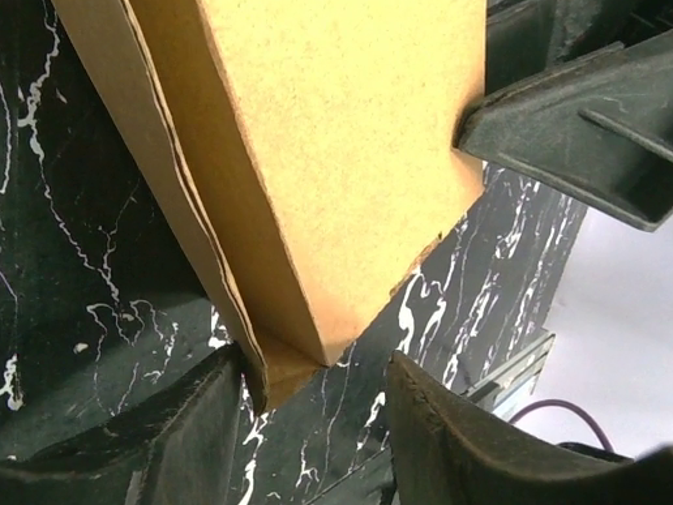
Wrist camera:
Estimate how far the cardboard at (287, 108) sits to the left or right of the gripper tips. Measure in m. Tell me briefly.
0.004 m left or so.
